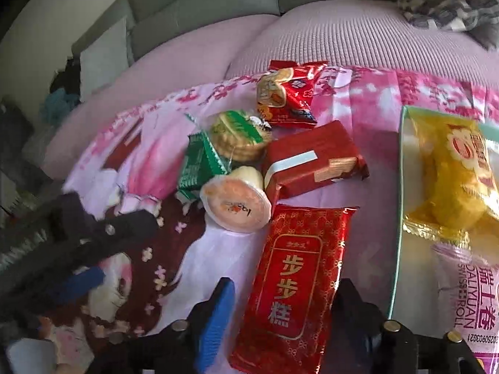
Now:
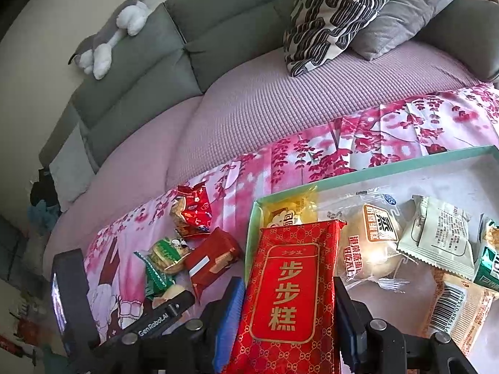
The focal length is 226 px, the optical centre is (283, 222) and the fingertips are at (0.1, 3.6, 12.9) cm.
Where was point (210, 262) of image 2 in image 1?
[318, 161]
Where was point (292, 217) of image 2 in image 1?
[480, 140]
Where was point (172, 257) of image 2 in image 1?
[249, 134]
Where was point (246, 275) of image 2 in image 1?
[405, 195]
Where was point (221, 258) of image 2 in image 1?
[339, 162]
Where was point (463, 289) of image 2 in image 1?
out of view
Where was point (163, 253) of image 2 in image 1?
[235, 125]
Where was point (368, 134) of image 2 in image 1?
[497, 109]
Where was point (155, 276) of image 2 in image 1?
[212, 154]
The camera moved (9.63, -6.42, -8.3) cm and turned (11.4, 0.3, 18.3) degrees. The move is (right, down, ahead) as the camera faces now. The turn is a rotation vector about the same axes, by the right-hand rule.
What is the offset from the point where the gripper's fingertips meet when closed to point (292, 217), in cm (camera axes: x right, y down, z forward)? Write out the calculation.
Match in image 1: (480, 140)
Lens distortion: too large to triangulate
Depth ≈ 18.9 cm
Right of the camera = (x - centre x) * depth / focal length = (292 - 283) * 18.9 / 226 = 0.8 cm
Down from the camera = (y - centre y) * depth / focal length = (217 - 222) * 18.9 / 226 = -0.4 cm
From the fingertips = (right, down, depth) - fingertips = (0.8, -0.4, 18.9) - (0.1, 3.6, 12.9) = (0.7, -4.0, 6.0) cm
Is that point where the fingertips would close? no
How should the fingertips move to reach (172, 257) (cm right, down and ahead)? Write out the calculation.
Match in image 1: (249, 134)
Lens distortion: too large to triangulate
Depth ≈ 25.2 cm
Right of the camera ≈ -13.7 cm
Down from the camera ≈ 4.2 cm
From the fingertips = (right, down, depth) - fingertips = (-13.7, 4.2, 25.2) - (0.1, 3.6, 12.9) = (-13.8, 0.6, 12.3) cm
Is that point where the fingertips would close? no
